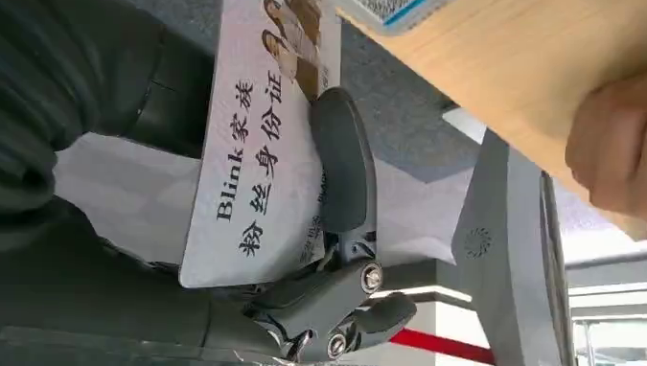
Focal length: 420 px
depth from camera for the spot at (516, 119)
Give it in meters. Use a full sentence. The z-distance from the camera to the spot at (516, 119) is 0.291 m.
depth from camera for the spot at (506, 55)
Give it in meters. Use a full sentence. The z-distance from the camera to the spot at (506, 55) is 0.237 m.
depth from camera for the spot at (377, 15)
Give it in meters. Use a full sentence. The z-distance from the camera to the spot at (377, 15) is 0.178 m.
depth from camera for the spot at (510, 107)
Give it in meters. Use a full sentence. The z-distance from the camera to the spot at (510, 107) is 0.280 m.
